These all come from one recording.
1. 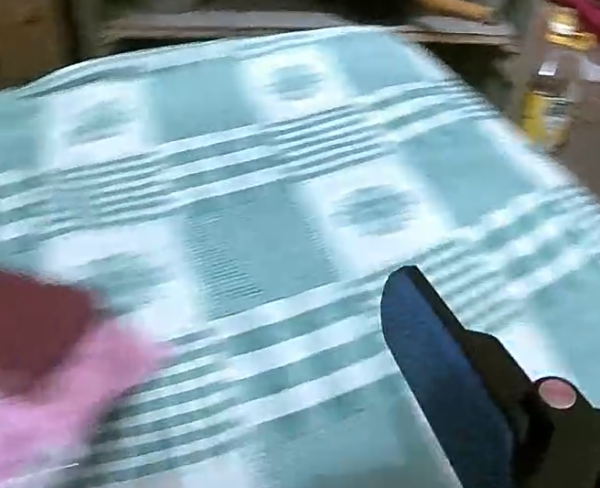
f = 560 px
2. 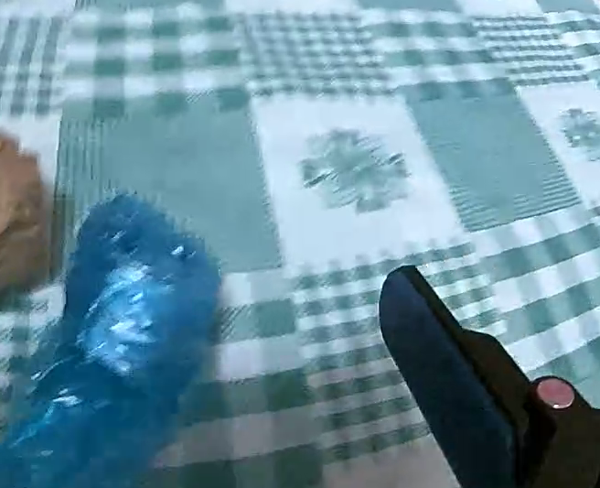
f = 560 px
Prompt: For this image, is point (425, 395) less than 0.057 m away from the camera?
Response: Nope.

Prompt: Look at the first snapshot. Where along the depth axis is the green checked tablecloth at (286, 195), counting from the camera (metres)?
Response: Roughly 0.350 m.

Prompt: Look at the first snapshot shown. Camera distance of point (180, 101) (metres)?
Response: Depth: 0.408 m.

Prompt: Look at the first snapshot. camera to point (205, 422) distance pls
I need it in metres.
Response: About 0.239 m.

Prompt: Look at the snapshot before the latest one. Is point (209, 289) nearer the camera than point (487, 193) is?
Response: Yep.

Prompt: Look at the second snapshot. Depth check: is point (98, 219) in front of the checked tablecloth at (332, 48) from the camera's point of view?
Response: Yep.

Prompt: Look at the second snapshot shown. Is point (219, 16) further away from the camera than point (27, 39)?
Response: Yep.

